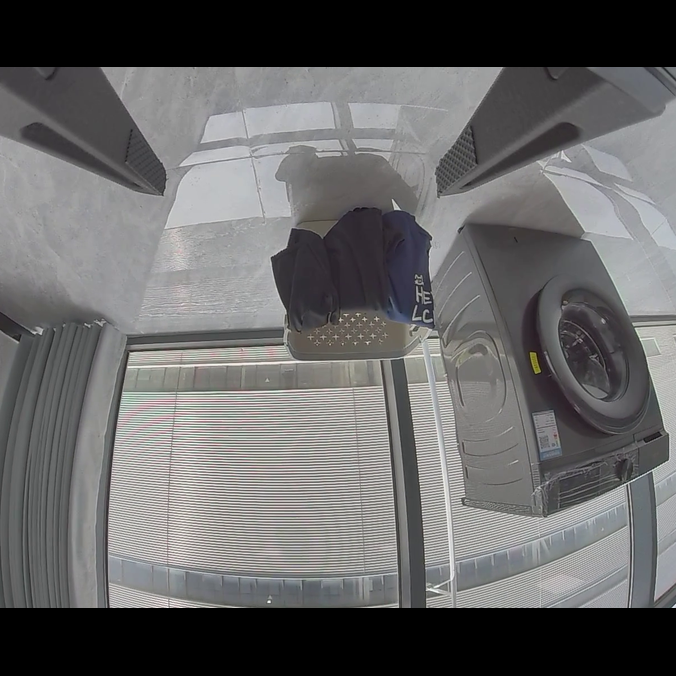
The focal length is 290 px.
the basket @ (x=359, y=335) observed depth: 945 millimeters
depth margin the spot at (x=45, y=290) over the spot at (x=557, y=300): 171 millimeters
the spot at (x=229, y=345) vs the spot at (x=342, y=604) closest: The spot at (x=342, y=604)
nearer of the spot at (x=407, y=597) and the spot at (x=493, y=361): The spot at (x=493, y=361)
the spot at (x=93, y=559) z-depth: 823 millimeters
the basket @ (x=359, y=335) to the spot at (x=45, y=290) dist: 1390 millimeters
